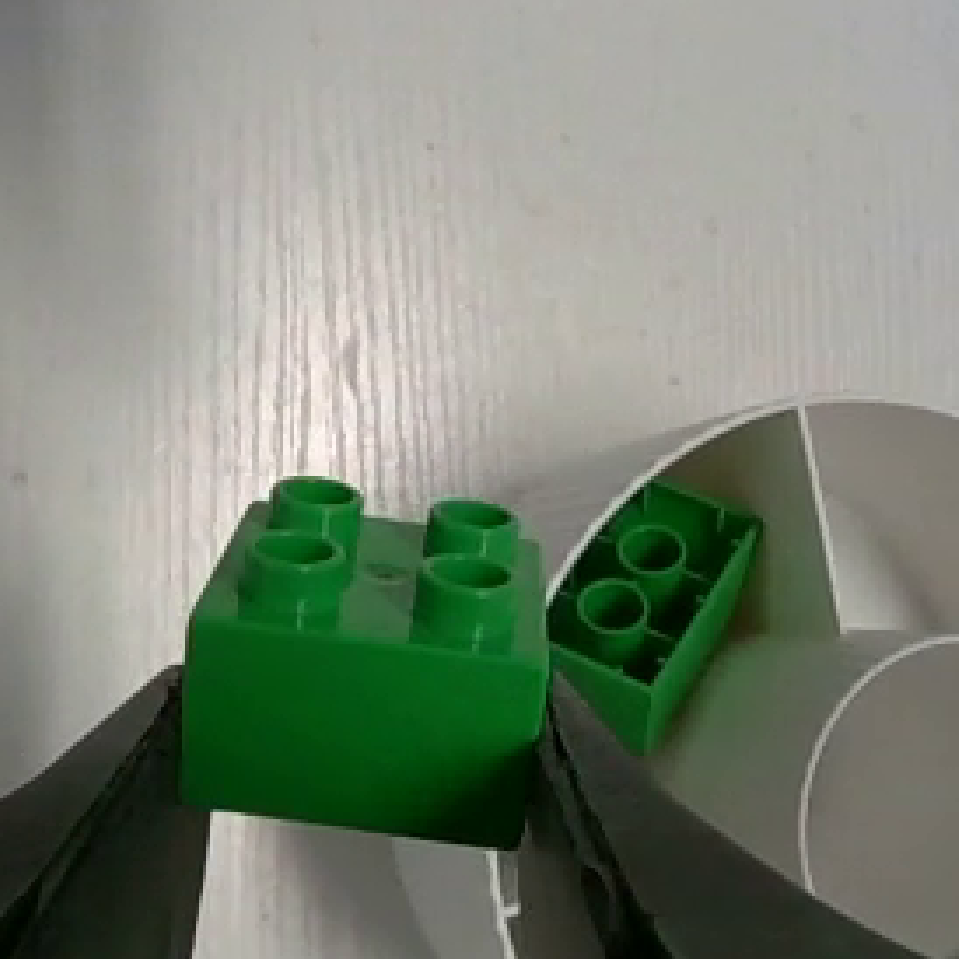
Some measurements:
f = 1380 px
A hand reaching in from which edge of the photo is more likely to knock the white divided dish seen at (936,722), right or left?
right
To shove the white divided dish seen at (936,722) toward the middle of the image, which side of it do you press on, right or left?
right
